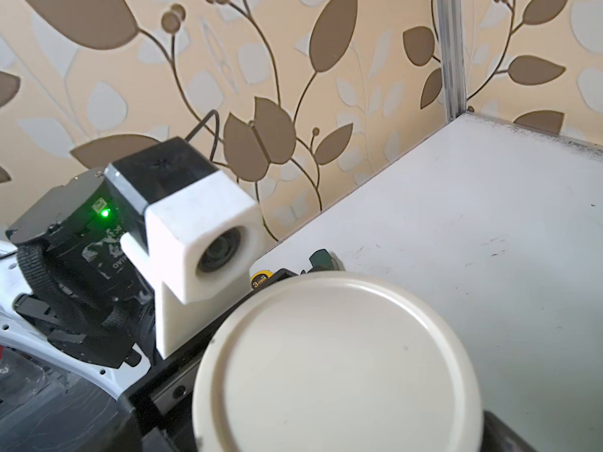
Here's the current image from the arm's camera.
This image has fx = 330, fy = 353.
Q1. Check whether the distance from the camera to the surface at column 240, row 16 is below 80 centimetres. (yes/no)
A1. yes

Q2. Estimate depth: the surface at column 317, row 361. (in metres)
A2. about 0.112 metres

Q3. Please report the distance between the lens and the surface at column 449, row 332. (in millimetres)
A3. about 105 millimetres

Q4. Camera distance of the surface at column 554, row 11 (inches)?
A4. about 22.1 inches

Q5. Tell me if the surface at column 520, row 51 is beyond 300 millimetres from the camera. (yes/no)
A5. yes

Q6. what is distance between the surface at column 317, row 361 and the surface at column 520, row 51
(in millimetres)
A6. about 752 millimetres

